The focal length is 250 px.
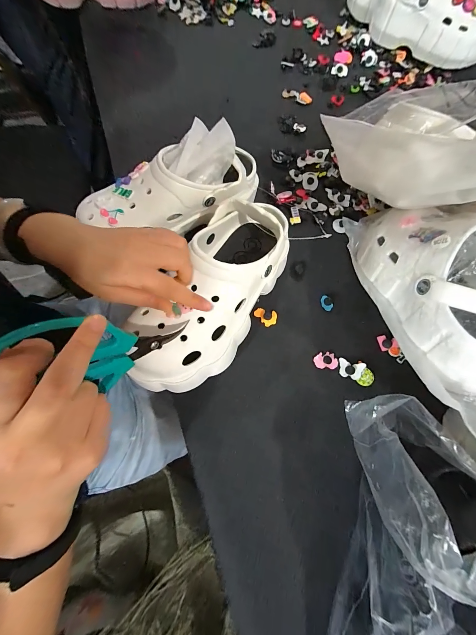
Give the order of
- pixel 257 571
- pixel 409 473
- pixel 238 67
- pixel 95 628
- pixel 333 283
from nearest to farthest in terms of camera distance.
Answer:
pixel 409 473
pixel 257 571
pixel 333 283
pixel 95 628
pixel 238 67

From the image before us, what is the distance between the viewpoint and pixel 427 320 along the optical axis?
24.4cm

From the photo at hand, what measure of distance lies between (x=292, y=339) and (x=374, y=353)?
0.366 ft

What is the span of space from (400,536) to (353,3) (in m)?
0.986

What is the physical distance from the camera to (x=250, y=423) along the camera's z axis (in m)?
0.316

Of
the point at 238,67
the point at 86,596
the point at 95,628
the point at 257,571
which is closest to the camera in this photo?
the point at 257,571

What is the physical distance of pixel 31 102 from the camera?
1107 millimetres

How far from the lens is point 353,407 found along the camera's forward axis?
24.6cm

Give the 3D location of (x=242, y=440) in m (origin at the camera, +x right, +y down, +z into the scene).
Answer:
(0.005, 0.149, 0.310)

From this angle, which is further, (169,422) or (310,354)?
(169,422)

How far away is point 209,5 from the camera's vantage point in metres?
0.607

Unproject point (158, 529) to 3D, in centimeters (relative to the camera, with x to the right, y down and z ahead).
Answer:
(-17.6, 46.4, 55.9)

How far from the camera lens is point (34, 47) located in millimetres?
675

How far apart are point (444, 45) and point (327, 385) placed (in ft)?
2.433

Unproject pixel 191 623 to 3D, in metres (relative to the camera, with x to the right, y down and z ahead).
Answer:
(-0.076, 0.497, 0.415)

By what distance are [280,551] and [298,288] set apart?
0.313 m

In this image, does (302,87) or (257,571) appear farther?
(302,87)

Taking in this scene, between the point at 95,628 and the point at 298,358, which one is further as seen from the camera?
the point at 95,628

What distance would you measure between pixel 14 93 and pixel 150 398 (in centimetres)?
146.5

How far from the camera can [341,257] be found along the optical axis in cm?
38.2

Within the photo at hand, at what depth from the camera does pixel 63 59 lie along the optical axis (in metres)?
0.686

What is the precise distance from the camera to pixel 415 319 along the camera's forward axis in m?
0.258

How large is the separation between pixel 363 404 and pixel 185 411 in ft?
0.654
